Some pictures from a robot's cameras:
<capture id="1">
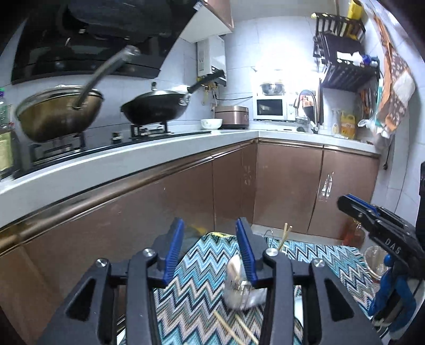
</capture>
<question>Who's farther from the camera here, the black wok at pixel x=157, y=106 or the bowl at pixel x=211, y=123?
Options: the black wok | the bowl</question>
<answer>the bowl</answer>
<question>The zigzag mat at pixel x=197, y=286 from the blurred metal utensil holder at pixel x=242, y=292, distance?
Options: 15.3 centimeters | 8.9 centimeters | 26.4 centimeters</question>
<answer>15.3 centimeters</answer>
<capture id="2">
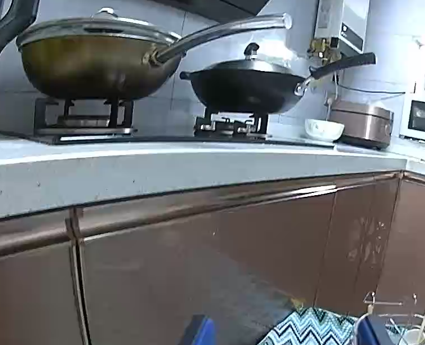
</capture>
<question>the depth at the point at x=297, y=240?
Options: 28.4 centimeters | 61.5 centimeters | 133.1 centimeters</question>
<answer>61.5 centimeters</answer>
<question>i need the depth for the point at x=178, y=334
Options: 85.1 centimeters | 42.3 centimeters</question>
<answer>42.3 centimeters</answer>
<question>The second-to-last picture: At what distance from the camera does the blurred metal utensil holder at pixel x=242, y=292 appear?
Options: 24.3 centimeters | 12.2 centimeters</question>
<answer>24.3 centimeters</answer>
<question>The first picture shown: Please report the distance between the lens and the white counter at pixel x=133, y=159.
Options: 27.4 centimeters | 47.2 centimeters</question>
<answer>27.4 centimeters</answer>
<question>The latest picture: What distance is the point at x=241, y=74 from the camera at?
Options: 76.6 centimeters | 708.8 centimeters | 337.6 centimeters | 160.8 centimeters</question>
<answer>76.6 centimeters</answer>
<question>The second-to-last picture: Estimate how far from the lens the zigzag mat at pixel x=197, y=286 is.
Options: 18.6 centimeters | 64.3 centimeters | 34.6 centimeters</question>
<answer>34.6 centimeters</answer>
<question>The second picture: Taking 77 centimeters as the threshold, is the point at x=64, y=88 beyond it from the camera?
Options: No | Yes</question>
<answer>No</answer>
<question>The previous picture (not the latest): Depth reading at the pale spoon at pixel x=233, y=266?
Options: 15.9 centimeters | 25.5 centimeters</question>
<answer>25.5 centimeters</answer>
